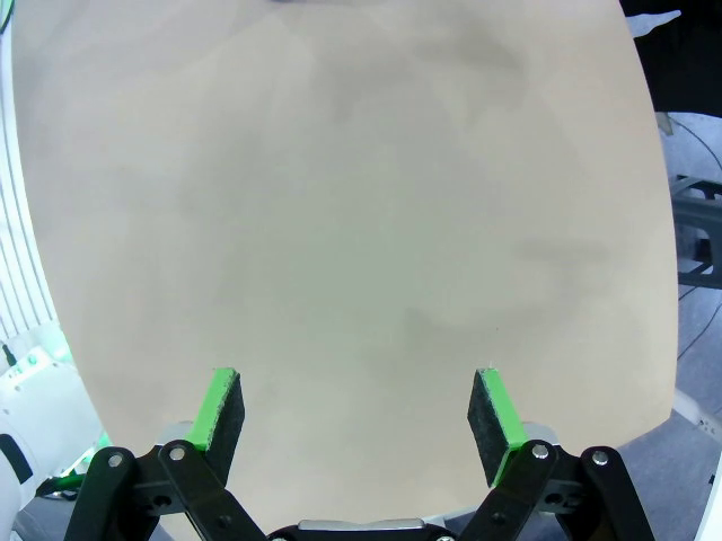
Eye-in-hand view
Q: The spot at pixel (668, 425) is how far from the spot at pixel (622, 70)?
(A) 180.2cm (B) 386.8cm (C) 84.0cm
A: (A)
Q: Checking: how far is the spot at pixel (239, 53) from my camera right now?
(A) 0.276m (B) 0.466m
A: (A)
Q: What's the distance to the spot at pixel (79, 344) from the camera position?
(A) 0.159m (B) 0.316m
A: (B)
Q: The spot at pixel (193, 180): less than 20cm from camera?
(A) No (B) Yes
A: (A)
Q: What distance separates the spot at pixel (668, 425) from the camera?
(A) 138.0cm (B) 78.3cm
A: (A)
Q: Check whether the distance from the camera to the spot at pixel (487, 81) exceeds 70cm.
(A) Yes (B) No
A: (B)
